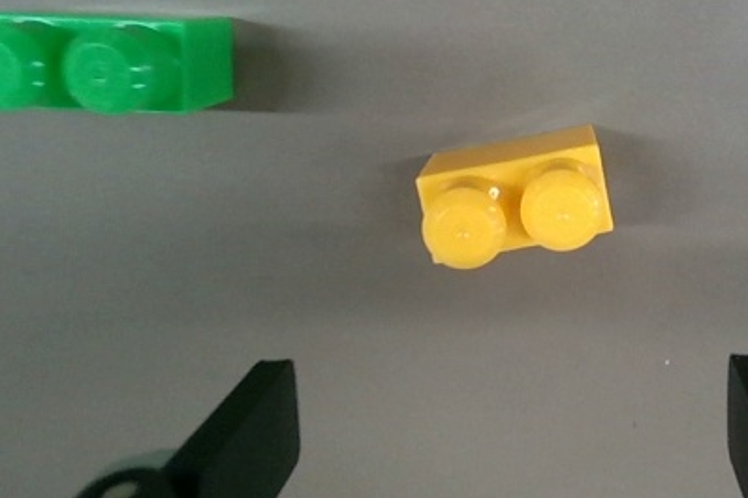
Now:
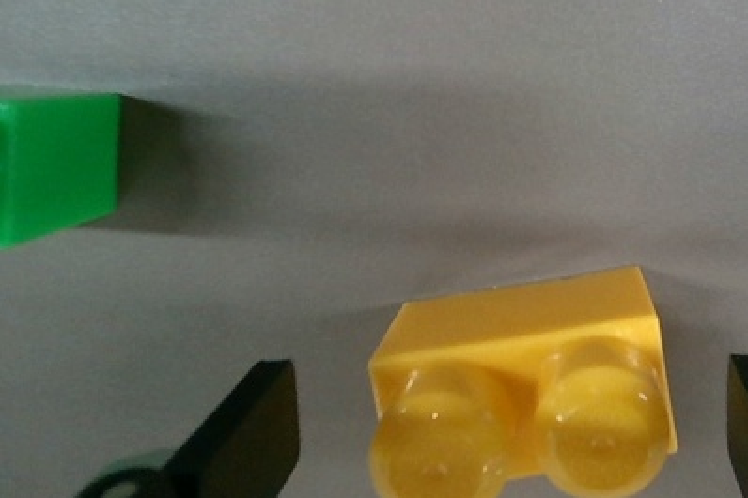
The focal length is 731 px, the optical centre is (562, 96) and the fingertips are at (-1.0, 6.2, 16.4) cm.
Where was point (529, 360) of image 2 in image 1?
[517, 173]
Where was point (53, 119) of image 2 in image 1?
[200, 33]
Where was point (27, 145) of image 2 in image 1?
[190, 49]
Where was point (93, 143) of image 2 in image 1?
[219, 50]
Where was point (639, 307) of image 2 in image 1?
[588, 143]
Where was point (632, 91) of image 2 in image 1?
[584, 4]
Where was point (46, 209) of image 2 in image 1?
[199, 92]
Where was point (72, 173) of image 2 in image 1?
[210, 69]
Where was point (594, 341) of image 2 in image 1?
[558, 161]
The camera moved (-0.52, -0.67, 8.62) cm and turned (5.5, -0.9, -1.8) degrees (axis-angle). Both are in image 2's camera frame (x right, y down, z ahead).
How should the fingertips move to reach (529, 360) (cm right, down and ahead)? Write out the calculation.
In image 1: (517, 173)
Lens distortion: small
With the camera's turn undone = (517, 173) rotated by (-5.5, 0.9, 1.8) degrees = (524, 243)
Parallax in y = 243 - 360 = -117 px
Pixels from centre = 243 - 96 = 147 px
Depth = (focal length × move down - pixels from centre × move ahead) / parallax = (731 × (-0.67) - 147 × 8.62) / (-117) = (-489.77 - 1267.14) / (-117) = -1756.91 / (-117) = 15.0 cm
Right of the camera = (x - centre x) × depth / focal length = (529 - 562) × 15.0 / 731 = -0.7 cm
Down from the camera = (y - centre y) × depth / focal length = (360 - 96) × 15.0 / 731 = 5.4 cm
From the fingertips = (right, down, depth) - fingertips = (-0.7, 5.4, 15.0) - (-1.0, 6.2, 16.4) = (0.3, -0.8, -1.4) cm
If I closed now, would that point be between the fingertips? yes
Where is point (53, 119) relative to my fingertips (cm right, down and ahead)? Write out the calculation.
In image 1: (200, 33)
Lens distortion: small
With the camera's turn undone = (200, 33) rotated by (-5.5, 0.9, 1.8) degrees = (217, 93)
Parallax in x = 217 - 53 = 164 px
Pixels from centre = 217 - 562 = -345 px
Depth = (focal length × move right - pixels from centre × move ahead) / parallax = (731 × (-0.52) - (-345) × 8.62) / 164 = (-380.12 - (-2973.9)) / 164 = 2593.78 / 164 = 15.8 cm
Right of the camera = (x - centre x) × depth / focal length = (53 - 562) × 15.8 / 731 = -11.0 cm
Down from the camera = (y - centre y) × depth / focal length = (119 - 96) × 15.8 / 731 = 0.5 cm
From the fingertips = (right, down, depth) - fingertips = (-11.0, 0.5, 15.8) - (-1.0, 6.2, 16.4) = (-10.0, -5.7, -0.6) cm
If I closed now, would that point be between the fingertips? no
